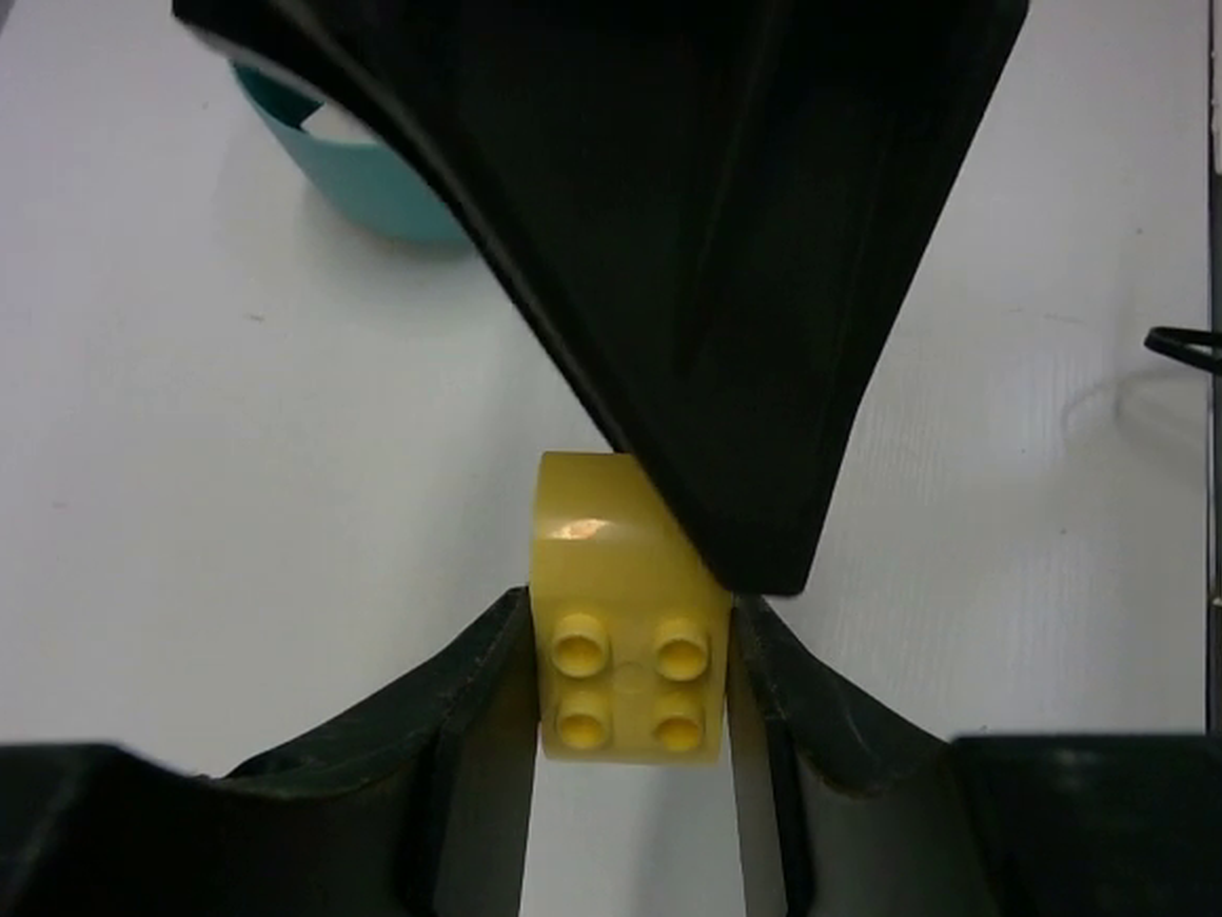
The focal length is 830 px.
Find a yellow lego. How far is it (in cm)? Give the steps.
Location: (628, 633)
Endpoints: (532, 604), (730, 613)
Size in pixels = √((730 − 532)² + (613 − 604)²) = 198 px
True size ≈ 3.1 cm
Depth = focal length × true size ÷ size in pixels = 830 × 3.1 ÷ 198 = 13.0 cm
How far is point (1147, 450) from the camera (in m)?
0.39
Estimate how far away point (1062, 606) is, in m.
0.37
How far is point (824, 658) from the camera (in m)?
0.37
